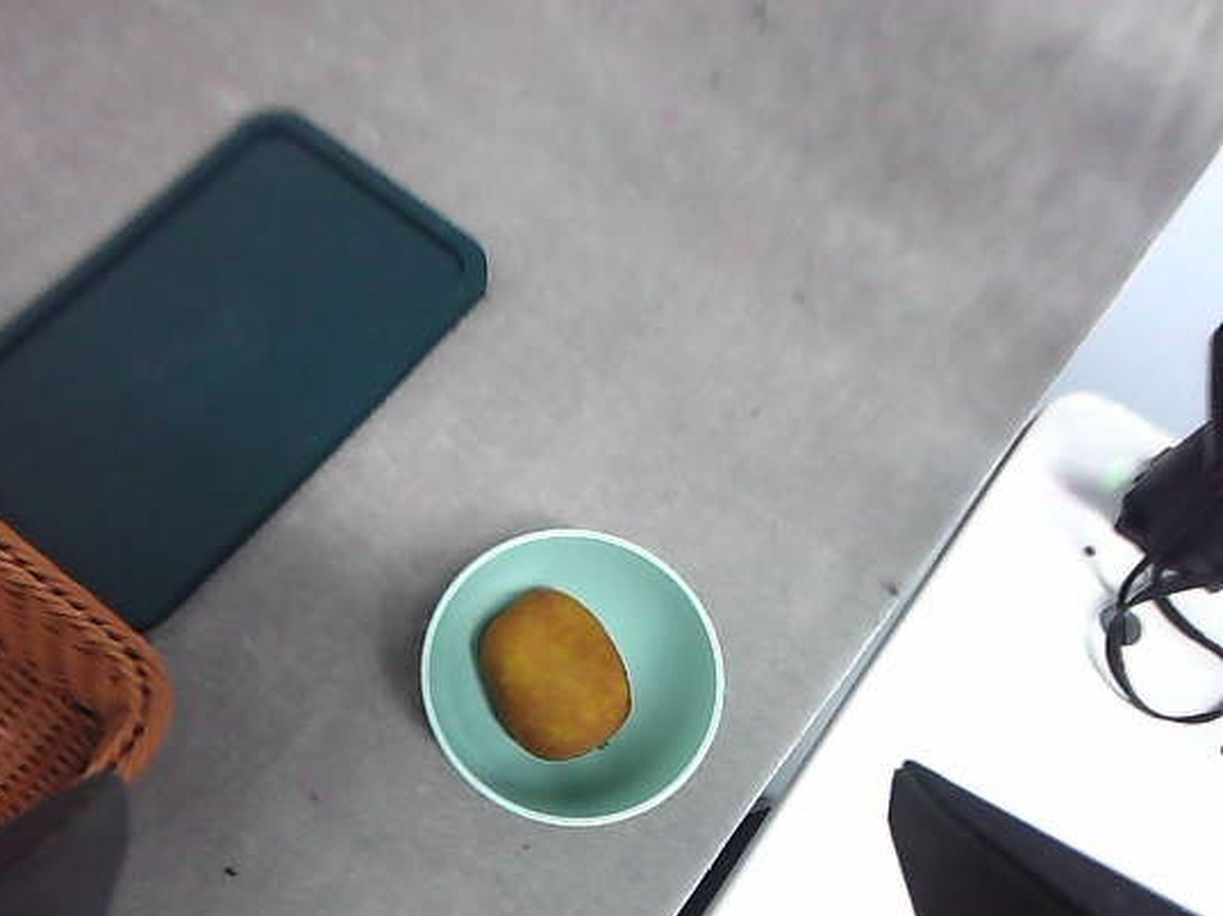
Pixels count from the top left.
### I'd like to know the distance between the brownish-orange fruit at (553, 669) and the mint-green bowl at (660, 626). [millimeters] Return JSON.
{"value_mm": 53}

